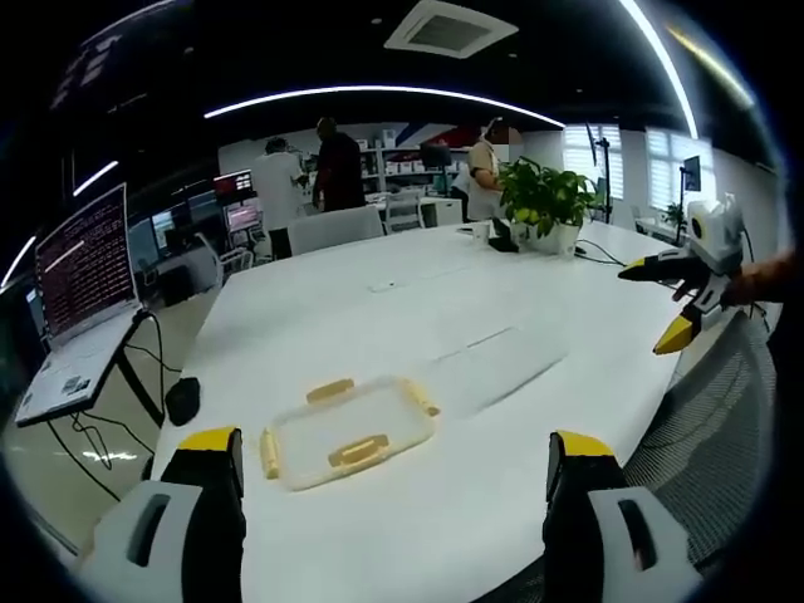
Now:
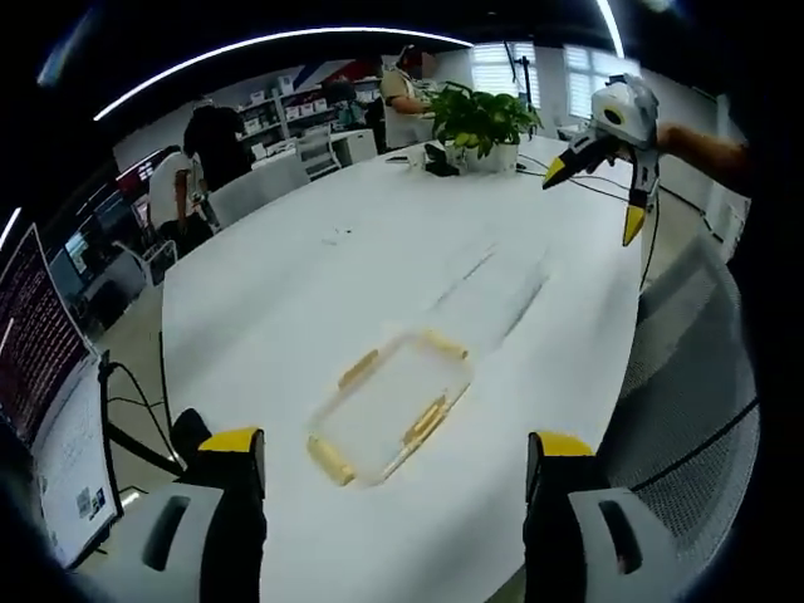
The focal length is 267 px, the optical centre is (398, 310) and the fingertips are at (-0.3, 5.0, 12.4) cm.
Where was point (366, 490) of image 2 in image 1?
[285, 492]
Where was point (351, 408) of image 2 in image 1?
[311, 422]
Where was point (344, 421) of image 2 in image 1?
[300, 430]
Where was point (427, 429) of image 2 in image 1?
[362, 461]
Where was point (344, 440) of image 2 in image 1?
[291, 444]
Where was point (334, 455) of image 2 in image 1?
[272, 450]
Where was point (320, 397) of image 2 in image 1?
[292, 405]
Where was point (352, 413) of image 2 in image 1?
[310, 426]
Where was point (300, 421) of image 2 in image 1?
[267, 417]
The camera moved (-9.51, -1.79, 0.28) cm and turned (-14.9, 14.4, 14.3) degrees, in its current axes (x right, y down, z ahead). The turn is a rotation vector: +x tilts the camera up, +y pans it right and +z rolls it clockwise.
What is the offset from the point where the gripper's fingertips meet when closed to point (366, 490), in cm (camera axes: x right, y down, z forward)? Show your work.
Same point in image 1: (285, 492)
Lens distortion: too large to triangulate
Estimated depth ≈ 21.2 cm
Right of the camera ≈ -3.1 cm
Down from the camera ≈ 17.3 cm
Offset = (right, down, depth) − fingertips = (-3.1, 17.3, 21.2) − (-0.3, 5.0, 12.4) = (-2.8, 12.3, 8.8) cm
Between the fingers? no
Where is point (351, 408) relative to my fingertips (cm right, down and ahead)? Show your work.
Same point in image 1: (311, 422)
Lens distortion: small
Without the rotation = (311, 422) rotated by (14.9, -14.4, -14.3) degrees = (264, 381)
Disparity in x = 264 − 351 = -87 px
Pixels from centre = 264 − 398 = -134 px
Depth = (focal length × move right − pixels from centre × move ahead) ÷ disparity = (267 × (-9.51) − (-134) × 0.28) ÷ (-87) = (-2539.17 − (-37.52)) ÷ (-87) = -2501.65 ÷ (-87) = 28.8 cm
Right of the camera ≈ -5.4 cm
Down from the camera ≈ 11.3 cm
Offset = (right, down, depth) − fingertips = (-5.4, 11.3, 28.8) − (-0.3, 5.0, 12.4) = (-5.1, 6.3, 16.4) cm
Between the fingers? no
